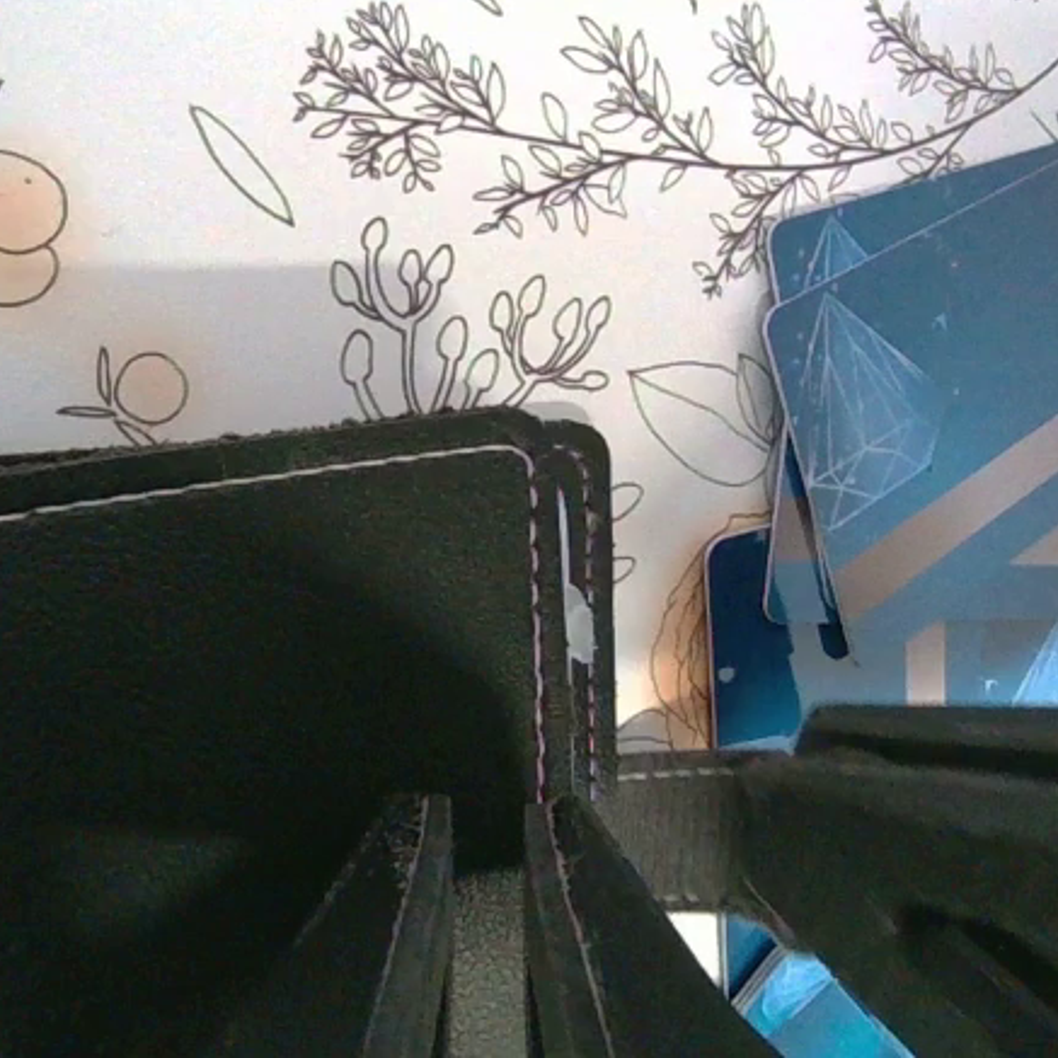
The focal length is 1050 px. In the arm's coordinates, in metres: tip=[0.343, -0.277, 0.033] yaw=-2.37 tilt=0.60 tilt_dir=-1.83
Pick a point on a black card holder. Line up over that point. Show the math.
Black card holder: pixel (136, 657)
Where the gripper would land: (461, 827)
Gap right in the image ≈ -0.029 m
Gap up in the image ≈ 0.021 m
Image right, in the arm's axes = (cos(yaw), sin(yaw)) = (cos(-2.37), sin(-2.37)) = (-0.717, -0.697)
Image up, in the arm's axes = (-sin(yaw), cos(yaw)) = (0.697, -0.717)
Move = gap right · image right + gap up · image up = -0.029 · (-0.717, -0.697) + 0.021 · (0.697, -0.717) = (0.035, 0.005) m
New position = tip + move = (0.343, -0.277) + (0.035, 0.005) = (0.378, -0.272) m
Distance to move = √(0.035² + 0.005²) = 0.035 m
Lined up to begin with (within 0.02 m)? 0.035 ≥ 0.02, so no
